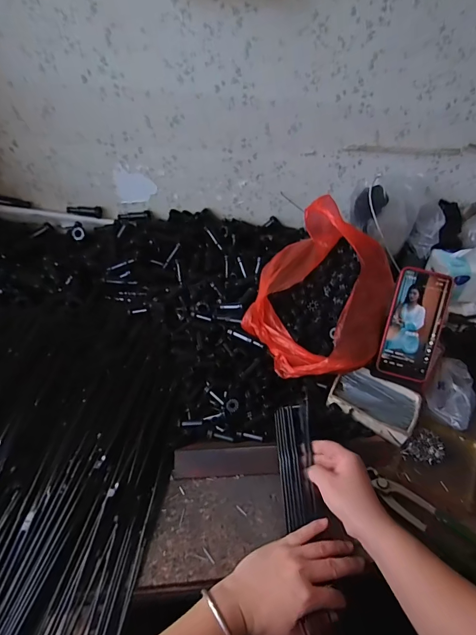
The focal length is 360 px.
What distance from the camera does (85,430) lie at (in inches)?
19.55

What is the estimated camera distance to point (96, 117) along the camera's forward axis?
2.277 feet

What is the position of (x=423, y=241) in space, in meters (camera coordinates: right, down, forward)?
(0.400, -0.163, 0.740)

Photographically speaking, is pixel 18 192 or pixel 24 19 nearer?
pixel 24 19

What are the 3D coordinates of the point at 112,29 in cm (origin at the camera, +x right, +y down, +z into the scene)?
(-19.4, -45.7, 60.5)

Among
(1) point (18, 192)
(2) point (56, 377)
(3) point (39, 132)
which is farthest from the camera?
(1) point (18, 192)

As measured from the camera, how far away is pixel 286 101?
67.4 centimetres

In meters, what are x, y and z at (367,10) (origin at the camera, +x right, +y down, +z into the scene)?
(0.218, -0.508, 0.583)

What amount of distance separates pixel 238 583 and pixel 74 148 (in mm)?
760

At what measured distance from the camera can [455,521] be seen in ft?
1.439

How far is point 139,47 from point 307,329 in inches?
21.25

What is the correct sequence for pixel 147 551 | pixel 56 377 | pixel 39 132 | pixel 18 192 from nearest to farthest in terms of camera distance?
pixel 147 551 < pixel 56 377 < pixel 39 132 < pixel 18 192

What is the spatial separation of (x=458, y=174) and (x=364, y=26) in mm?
381

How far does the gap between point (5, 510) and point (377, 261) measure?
590 millimetres

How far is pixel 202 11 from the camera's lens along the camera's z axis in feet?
1.918

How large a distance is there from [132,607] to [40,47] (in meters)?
0.793

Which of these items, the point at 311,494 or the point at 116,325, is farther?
the point at 116,325

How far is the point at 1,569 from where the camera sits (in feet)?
1.309

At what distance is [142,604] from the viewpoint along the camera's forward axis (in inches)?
15.70

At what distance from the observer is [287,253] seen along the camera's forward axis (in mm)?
638

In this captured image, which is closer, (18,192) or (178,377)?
(178,377)

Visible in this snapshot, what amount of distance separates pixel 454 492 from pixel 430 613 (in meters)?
0.190

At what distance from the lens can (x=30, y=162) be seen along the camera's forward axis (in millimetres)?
750
